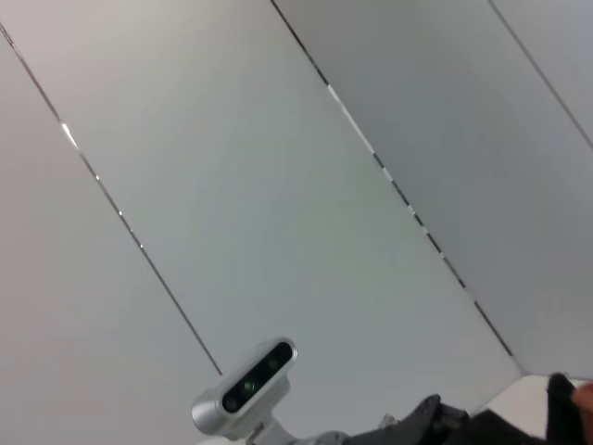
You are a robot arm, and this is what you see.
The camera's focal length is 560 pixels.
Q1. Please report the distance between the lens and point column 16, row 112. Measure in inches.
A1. around 33.1 in

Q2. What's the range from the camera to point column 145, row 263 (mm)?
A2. around 846 mm

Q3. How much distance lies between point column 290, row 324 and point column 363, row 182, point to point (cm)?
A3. around 25.9 cm

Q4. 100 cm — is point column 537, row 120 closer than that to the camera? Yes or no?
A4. yes

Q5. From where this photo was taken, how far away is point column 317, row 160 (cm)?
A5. around 91.0 cm

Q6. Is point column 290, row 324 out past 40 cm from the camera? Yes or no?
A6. yes

